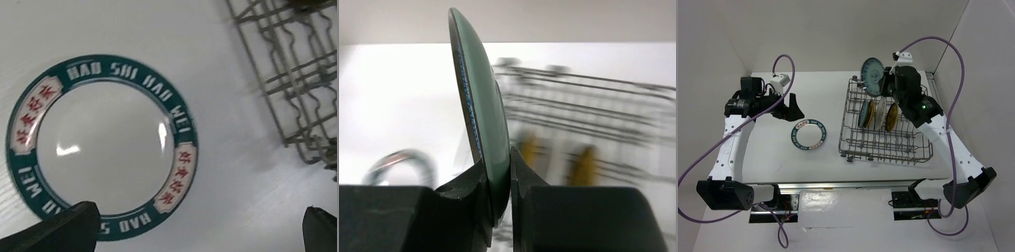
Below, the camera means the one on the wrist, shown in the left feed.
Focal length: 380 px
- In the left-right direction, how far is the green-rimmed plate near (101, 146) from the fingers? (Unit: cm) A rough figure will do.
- Left: 10 cm
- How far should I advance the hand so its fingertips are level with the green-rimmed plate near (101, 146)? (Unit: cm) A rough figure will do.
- 17 cm
